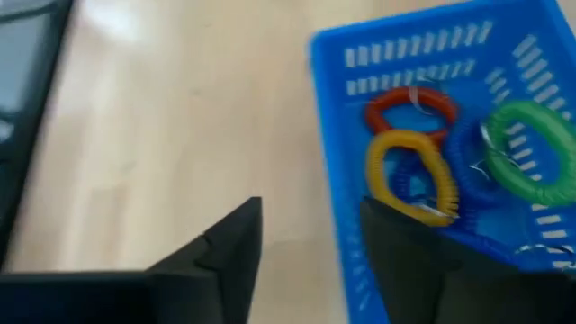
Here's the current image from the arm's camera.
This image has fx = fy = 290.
Query: does the spot at (528,89) sit closer to the lens than the spot at (459,266) does
Yes or no?
Result: No
Query: Is the spot at (342,70) or the spot at (49,202) the nearer one?
Result: The closer one is the spot at (342,70).
Query: For this photo, is the spot at (526,137) or the spot at (413,264) closer to the camera?
Result: Closer: the spot at (413,264)
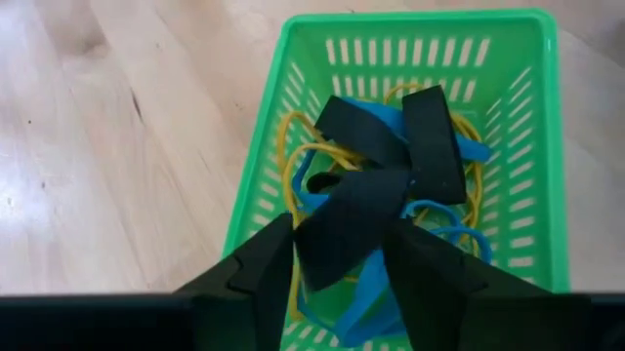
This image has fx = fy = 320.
Query: does the spot at (287,90) sit closer to the lens than the spot at (101,249) does
Yes or no?
Result: Yes
Query: Is the spot at (426,237) or the spot at (220,239) the nearer one?
Result: The closer one is the spot at (426,237).
Query: For this photo, is the spot at (506,110) or the spot at (417,300) closer to the camera?
Result: Closer: the spot at (417,300)
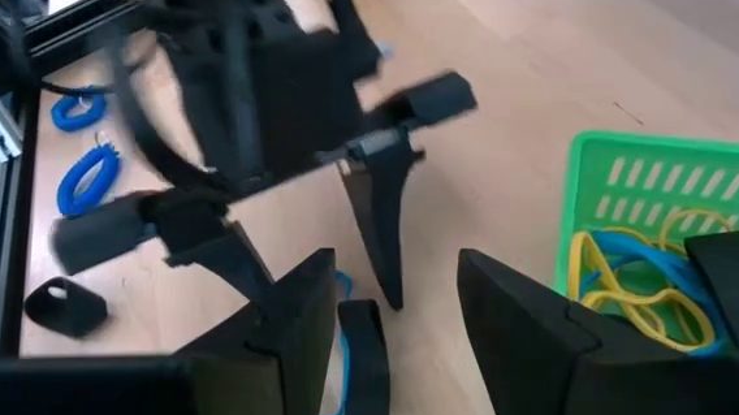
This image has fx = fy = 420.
Query: does the spot at (242,74) sit closer to the lens than the spot at (90,277) does
Yes or no?
Result: Yes
Query: Is the spot at (290,211) or the spot at (61,73) the nearer one?
Result: The closer one is the spot at (290,211).
Query: For this photo, is the spot at (64,87) or the spot at (138,308) closer to the camera?
Result: Closer: the spot at (138,308)
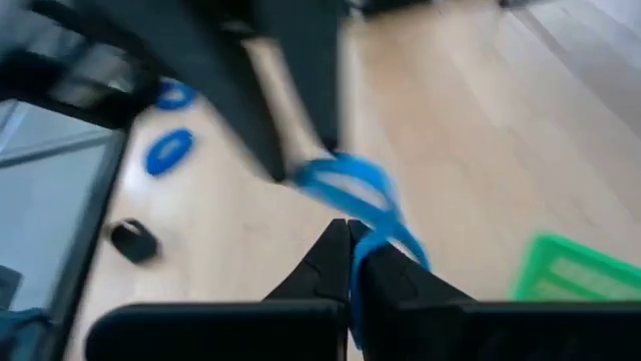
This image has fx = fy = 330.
Query: does the spot at (343,266) sit closer to the lens than the spot at (41,39) does
Yes or no?
Result: Yes
Query: Is the spot at (17,317) or the spot at (184,141) the nearer one?
Result: The closer one is the spot at (17,317).
